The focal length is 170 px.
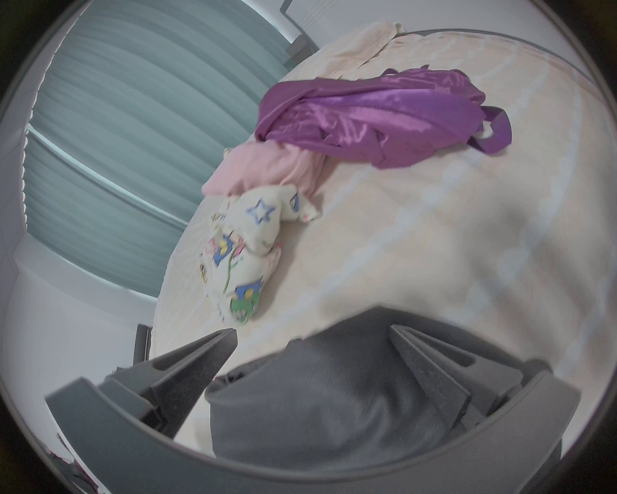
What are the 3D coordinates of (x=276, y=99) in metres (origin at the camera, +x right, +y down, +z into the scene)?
(-0.036, -0.170, 0.151)

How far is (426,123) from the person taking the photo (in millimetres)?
90

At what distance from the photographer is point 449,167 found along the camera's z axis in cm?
10.7

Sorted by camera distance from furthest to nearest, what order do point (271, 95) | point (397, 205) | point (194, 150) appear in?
point (194, 150)
point (271, 95)
point (397, 205)

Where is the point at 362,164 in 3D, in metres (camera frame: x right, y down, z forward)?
(0.063, -0.095, 0.175)

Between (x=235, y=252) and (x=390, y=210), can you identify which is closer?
(x=390, y=210)

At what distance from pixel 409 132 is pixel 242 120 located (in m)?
1.416

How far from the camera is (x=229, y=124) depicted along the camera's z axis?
103.0 cm

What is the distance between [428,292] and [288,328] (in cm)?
12.3

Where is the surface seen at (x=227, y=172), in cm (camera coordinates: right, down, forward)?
(-9.1, -8.5, 16.8)

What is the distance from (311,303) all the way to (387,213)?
104 millimetres

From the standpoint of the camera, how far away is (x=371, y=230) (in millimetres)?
139

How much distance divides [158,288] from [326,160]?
278.4 centimetres

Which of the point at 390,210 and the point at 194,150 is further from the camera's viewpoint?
the point at 194,150

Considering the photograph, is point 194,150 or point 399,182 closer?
point 399,182

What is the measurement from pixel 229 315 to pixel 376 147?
0.211 metres

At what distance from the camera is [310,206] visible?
18.2cm

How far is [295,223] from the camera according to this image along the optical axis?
0.688 feet

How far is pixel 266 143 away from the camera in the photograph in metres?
0.169

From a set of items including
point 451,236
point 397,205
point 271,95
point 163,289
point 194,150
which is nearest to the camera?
point 451,236

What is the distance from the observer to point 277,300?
0.577 ft

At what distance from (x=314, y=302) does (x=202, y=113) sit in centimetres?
149.5

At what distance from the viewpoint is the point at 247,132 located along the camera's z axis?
3.672 feet
